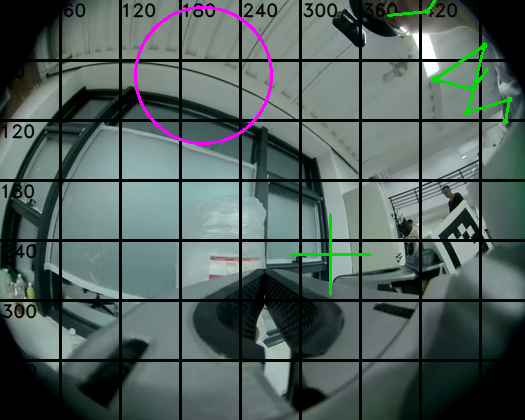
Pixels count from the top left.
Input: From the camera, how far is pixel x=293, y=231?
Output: Approx. 1.19 m.
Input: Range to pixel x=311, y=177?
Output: Approx. 1.72 m.
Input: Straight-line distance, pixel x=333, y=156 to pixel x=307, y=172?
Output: Approx. 0.45 m.
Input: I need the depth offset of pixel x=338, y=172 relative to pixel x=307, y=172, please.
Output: Approx. -0.31 m.
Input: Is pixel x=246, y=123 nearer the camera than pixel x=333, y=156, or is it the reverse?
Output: Pixel x=246, y=123.
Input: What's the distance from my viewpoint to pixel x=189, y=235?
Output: Approx. 0.26 m.
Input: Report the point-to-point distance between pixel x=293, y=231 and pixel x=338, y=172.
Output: Approx. 1.01 m.
